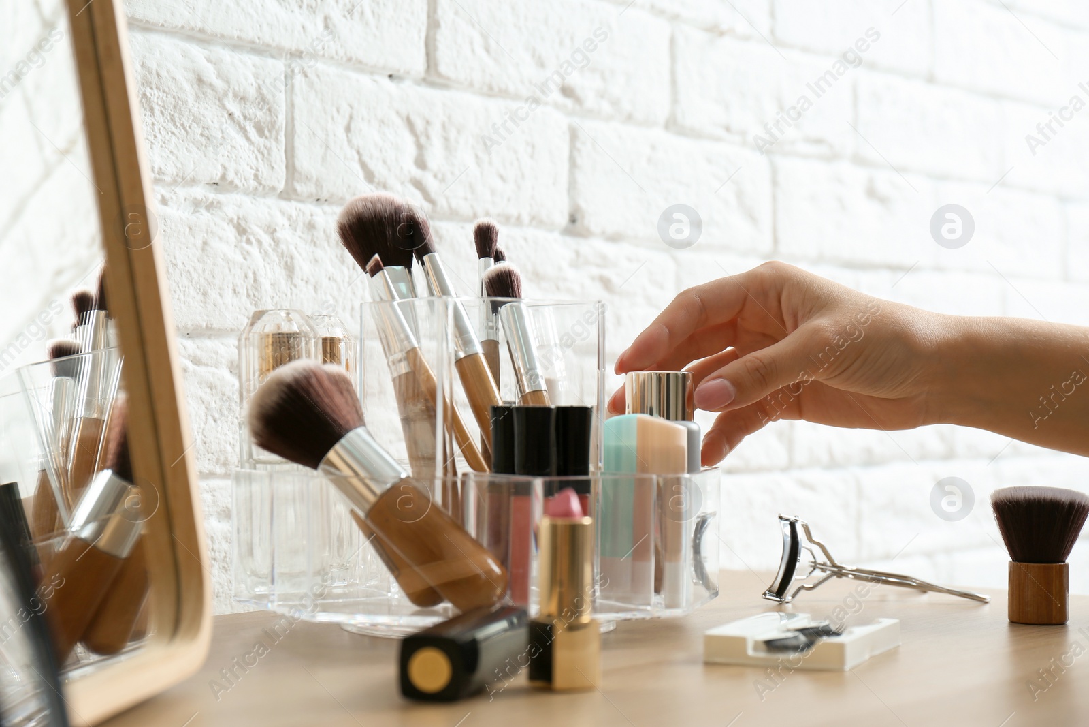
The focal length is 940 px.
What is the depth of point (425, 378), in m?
0.47
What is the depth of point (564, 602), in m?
0.36
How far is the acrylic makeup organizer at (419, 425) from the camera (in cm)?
45.8
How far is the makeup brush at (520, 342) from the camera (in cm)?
49.0
